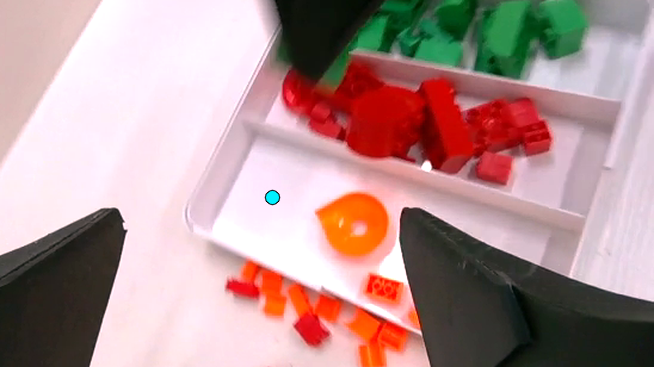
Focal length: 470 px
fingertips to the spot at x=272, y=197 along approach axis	147 mm
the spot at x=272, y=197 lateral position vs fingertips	4 mm to the right
